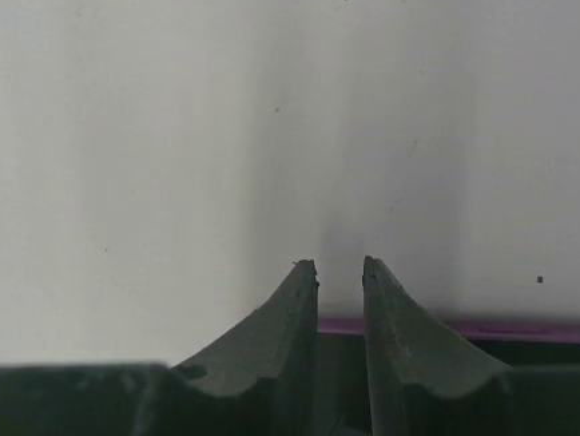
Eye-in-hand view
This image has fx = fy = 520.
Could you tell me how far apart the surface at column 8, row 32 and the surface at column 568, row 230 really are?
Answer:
~21.8 cm
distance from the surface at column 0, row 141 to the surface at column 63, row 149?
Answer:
Close to 4.2 cm.
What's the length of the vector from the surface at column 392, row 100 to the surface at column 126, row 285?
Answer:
Estimated: 14.7 cm.
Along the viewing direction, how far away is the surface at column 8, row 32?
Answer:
21.7 cm, roughly.
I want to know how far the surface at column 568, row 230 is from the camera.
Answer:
Roughly 12.7 cm.
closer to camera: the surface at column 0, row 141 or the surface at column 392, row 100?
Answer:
The nearer one is the surface at column 392, row 100.
